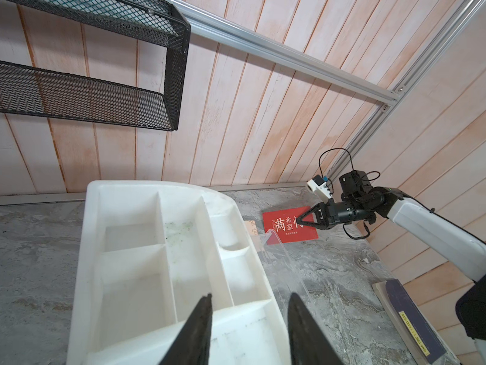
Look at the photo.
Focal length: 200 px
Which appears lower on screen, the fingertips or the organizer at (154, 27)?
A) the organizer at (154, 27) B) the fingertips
B
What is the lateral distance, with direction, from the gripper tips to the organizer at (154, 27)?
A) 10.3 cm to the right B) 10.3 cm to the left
B
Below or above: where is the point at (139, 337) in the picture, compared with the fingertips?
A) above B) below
B
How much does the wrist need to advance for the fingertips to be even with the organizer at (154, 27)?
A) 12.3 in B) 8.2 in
B
